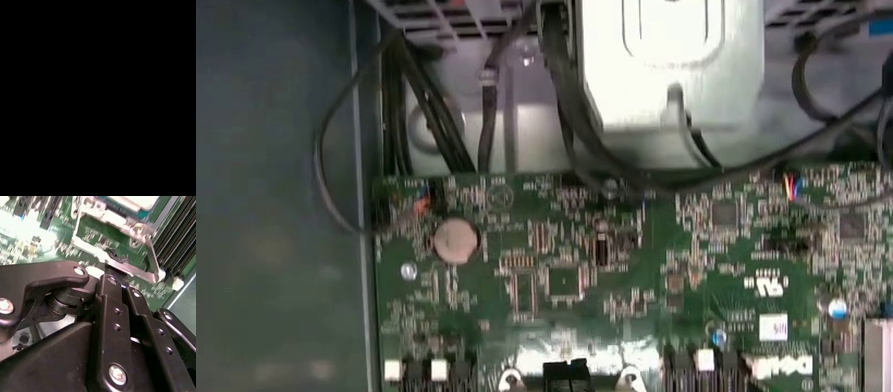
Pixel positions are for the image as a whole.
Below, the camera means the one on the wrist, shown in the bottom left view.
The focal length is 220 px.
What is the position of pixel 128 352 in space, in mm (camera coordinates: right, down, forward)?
(10, 19, 74)

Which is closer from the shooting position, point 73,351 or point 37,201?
point 73,351

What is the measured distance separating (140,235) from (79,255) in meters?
0.05

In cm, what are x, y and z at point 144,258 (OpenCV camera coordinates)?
(4.2, -3.2, 20.2)

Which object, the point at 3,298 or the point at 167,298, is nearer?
the point at 3,298

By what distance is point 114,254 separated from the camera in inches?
6.57

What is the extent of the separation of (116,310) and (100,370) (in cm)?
3.7

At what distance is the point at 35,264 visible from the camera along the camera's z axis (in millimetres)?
101

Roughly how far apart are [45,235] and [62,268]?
87mm

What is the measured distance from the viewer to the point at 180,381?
73 millimetres

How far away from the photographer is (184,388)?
0.07 meters

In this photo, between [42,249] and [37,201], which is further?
[42,249]

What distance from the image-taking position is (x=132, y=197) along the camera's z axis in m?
0.17

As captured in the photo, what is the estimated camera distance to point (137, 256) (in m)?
0.20

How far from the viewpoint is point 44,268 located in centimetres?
10.1

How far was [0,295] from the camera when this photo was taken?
0.07 meters

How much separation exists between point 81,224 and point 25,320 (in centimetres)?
11.2
